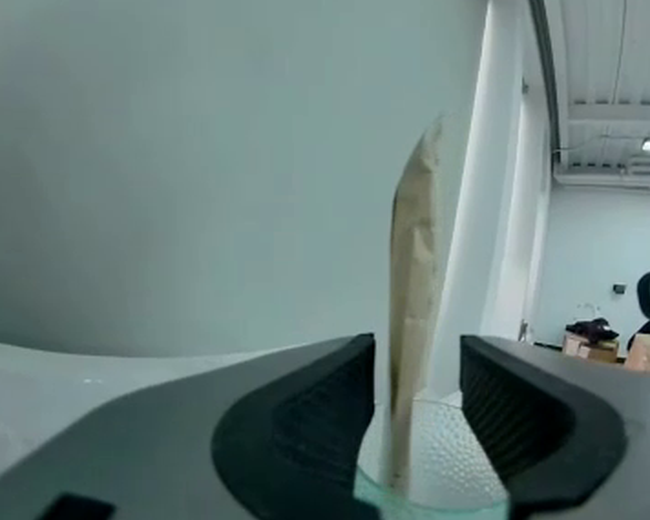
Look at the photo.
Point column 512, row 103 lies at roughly 83.8 centimetres from the camera.
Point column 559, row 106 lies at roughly 166.6 centimetres from the camera.
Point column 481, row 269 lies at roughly 92.5 centimetres from the camera.
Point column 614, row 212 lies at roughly 237.9 centimetres from the camera.
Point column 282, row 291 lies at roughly 49.8 centimetres from the camera.
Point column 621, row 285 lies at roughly 233.7 centimetres from the camera.
